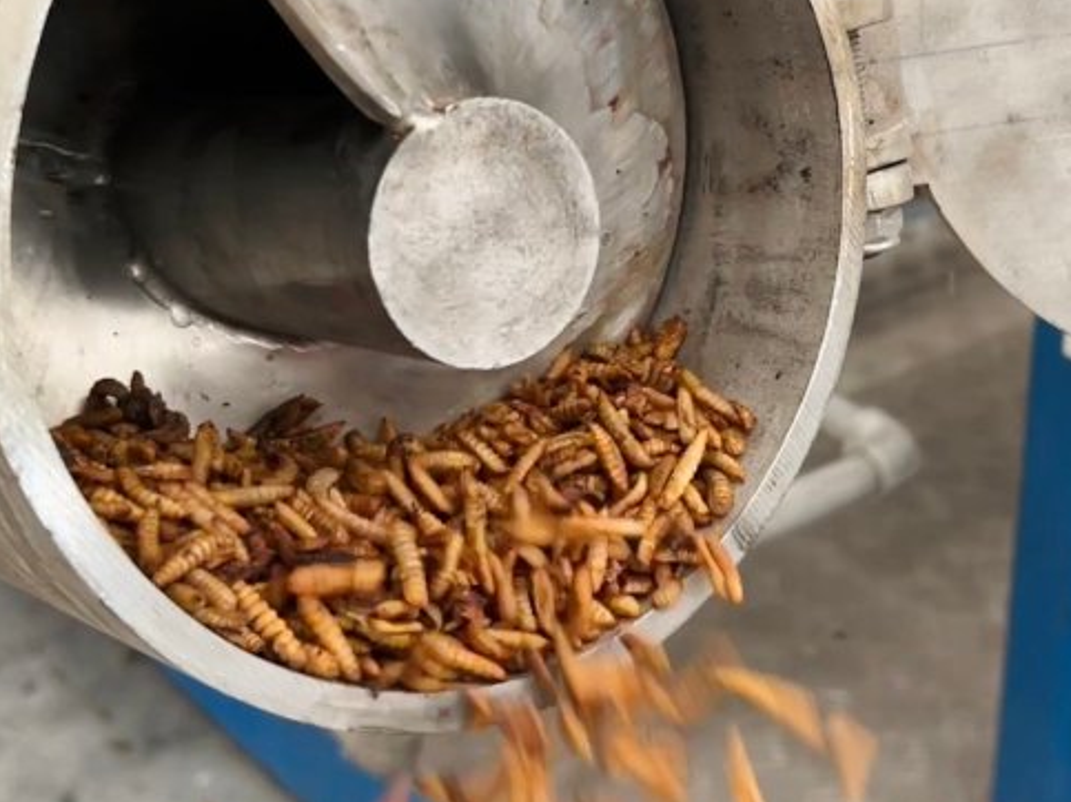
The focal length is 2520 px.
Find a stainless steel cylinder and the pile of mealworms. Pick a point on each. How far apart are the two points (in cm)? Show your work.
Stainless steel cylinder: pixel (371, 227), depth: about 57.6 cm
Pile of mealworms: pixel (429, 517), depth: about 62.9 cm
Gap across the image: about 7.3 cm
Depth gap = 62.9 - 57.6 = 5.3 cm
Total distance = sqrt(gap across the image^2 + depth gap^2) = sqrt(7.3^2 + 5.3^2) = 9.0 cm
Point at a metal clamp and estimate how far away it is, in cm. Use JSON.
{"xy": [870, 47], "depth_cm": 66.3}
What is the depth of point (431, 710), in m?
0.588
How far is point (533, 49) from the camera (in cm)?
65.3
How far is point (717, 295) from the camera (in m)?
0.689
